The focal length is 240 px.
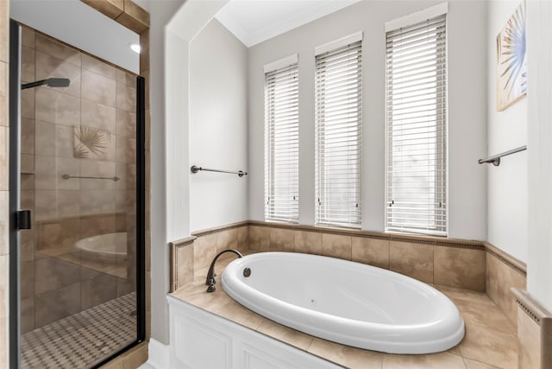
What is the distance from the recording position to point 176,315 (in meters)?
1.46

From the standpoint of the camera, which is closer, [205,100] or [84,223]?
[84,223]

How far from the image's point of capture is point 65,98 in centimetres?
127

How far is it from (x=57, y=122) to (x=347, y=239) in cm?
206

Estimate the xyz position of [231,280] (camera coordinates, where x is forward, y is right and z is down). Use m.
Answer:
(1.53, -0.29, 0.62)

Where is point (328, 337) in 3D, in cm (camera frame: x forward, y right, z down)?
(105, 23, 68)

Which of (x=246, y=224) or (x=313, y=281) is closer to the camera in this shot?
(x=313, y=281)

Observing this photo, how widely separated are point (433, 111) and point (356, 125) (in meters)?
0.54

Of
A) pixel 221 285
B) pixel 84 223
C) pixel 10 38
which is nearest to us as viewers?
pixel 10 38

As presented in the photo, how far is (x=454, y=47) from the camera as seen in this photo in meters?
1.60

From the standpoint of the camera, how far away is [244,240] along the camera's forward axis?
8.17 feet

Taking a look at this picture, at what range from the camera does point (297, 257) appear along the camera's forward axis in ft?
6.72

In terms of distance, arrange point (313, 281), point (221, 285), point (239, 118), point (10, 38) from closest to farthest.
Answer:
point (10, 38) → point (221, 285) → point (313, 281) → point (239, 118)

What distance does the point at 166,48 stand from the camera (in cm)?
148

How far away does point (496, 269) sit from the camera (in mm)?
1390

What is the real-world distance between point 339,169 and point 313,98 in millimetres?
699

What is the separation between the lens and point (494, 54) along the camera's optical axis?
1420 mm

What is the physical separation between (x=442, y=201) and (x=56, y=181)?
239 cm

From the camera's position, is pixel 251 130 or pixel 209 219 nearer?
pixel 209 219

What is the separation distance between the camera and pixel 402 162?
1807 mm

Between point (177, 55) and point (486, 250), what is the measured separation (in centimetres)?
237

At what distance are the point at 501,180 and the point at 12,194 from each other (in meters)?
2.50

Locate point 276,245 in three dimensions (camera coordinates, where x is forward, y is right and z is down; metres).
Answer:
(2.37, 0.00, 0.61)
